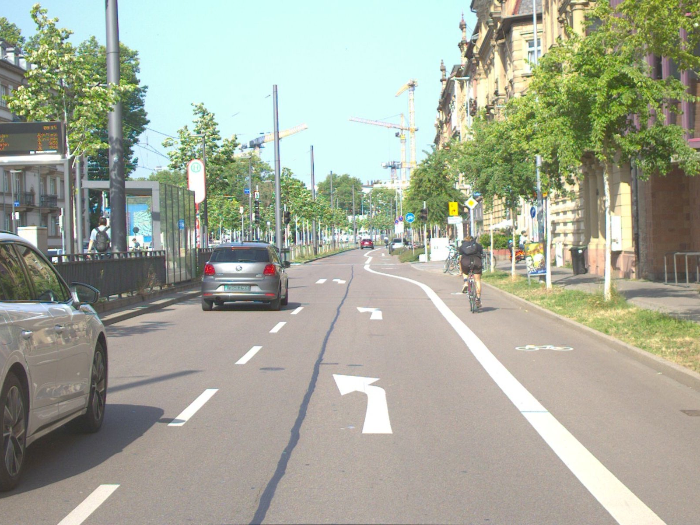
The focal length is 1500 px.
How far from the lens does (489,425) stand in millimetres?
12596

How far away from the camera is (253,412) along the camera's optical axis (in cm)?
1332

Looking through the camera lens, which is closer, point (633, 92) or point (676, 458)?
point (676, 458)

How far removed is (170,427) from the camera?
40.2 feet

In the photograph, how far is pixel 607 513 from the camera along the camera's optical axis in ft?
28.2

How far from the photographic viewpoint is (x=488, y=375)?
17.1m

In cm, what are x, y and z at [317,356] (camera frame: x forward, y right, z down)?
(1956, -43, 122)

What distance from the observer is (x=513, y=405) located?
551 inches

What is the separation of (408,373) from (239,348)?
167 inches

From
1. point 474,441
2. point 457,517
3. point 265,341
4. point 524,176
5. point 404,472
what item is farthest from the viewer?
point 524,176

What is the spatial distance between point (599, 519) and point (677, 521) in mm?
422

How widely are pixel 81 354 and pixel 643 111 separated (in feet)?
64.1

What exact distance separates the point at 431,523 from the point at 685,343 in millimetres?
12700

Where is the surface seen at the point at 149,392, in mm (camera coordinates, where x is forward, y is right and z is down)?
(14942, -2004, 1285)

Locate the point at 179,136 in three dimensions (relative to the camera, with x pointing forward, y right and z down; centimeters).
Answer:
(5070, -577, -423)

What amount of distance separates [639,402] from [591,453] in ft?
11.7

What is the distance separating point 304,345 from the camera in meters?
21.2

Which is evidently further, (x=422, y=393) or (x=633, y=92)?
(x=633, y=92)

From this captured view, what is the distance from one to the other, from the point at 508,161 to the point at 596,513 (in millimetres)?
31144

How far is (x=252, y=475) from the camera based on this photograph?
9793 mm

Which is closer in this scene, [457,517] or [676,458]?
[457,517]

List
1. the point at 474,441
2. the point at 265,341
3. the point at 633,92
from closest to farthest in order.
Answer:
the point at 474,441 < the point at 265,341 < the point at 633,92

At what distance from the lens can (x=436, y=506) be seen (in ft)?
28.8
